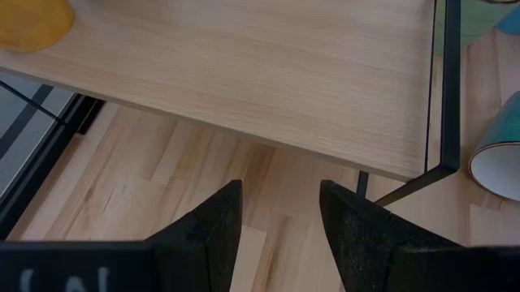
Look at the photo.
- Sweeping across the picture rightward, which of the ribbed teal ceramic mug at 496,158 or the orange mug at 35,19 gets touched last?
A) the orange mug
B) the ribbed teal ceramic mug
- B)
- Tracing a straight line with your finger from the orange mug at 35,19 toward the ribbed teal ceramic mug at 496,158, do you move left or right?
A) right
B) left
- A)
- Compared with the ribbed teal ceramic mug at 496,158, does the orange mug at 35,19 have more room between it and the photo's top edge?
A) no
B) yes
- A)
